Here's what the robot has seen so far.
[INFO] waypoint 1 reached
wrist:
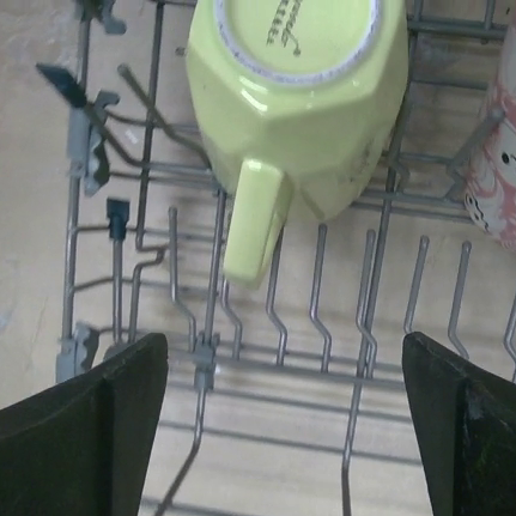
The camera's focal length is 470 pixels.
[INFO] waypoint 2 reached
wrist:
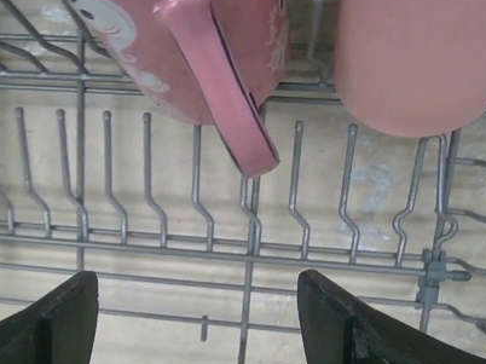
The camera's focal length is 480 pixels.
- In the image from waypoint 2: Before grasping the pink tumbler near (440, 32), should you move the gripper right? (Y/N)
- Y
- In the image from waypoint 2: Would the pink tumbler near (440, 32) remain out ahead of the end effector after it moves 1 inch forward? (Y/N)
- Y
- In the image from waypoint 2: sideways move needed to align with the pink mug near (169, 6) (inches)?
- In the left-right direction, the pink mug near (169, 6) is displaced from the claw by 0.3 inches to the left.
